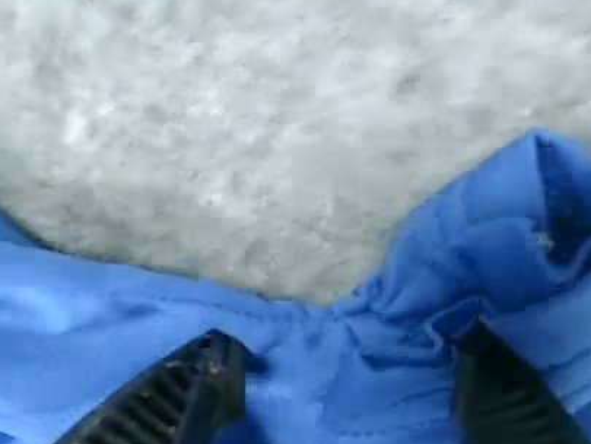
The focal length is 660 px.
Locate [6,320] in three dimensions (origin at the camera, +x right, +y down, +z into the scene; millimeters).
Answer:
(-56, 19, 126)

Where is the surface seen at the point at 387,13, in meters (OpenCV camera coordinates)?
(0.014, -0.032, 0.104)

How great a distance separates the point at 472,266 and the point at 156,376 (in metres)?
0.06

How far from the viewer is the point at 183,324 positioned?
12.4 cm

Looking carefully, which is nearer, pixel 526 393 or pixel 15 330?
pixel 526 393

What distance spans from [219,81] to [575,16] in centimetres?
5.6

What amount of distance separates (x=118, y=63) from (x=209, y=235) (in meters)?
0.03

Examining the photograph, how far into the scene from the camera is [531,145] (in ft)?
0.36

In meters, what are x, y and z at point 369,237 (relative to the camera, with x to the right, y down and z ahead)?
(0.013, 0.003, 0.120)

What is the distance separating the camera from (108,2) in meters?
0.11

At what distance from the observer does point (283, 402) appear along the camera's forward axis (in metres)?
0.13

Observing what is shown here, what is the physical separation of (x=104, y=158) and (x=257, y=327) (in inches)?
1.63

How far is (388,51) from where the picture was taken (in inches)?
4.20

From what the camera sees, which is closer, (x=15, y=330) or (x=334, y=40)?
(x=334, y=40)

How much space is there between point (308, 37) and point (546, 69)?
38 millimetres

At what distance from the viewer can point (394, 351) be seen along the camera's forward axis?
121 millimetres

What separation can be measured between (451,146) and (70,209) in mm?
69

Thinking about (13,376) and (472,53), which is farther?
(13,376)

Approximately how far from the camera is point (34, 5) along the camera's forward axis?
0.351 ft

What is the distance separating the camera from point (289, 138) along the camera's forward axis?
0.11m

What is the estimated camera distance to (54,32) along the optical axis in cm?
10.9
